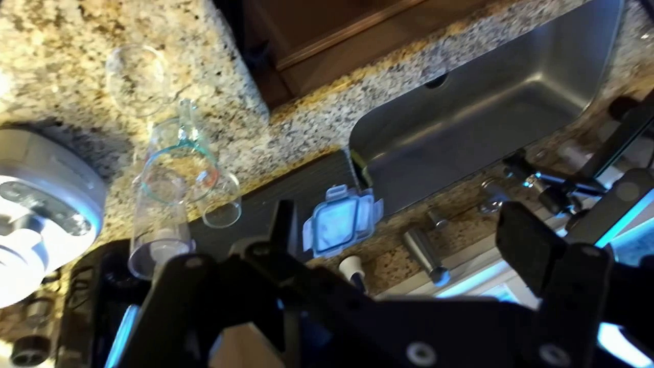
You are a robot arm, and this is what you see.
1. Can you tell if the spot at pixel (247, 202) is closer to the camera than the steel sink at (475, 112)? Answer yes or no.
yes
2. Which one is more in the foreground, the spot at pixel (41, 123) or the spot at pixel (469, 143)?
spot at pixel (41, 123)
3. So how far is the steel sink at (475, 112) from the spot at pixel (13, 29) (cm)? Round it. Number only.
112
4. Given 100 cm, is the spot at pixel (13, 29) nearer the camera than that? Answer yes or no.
yes
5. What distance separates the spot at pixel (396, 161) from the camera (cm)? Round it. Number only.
114
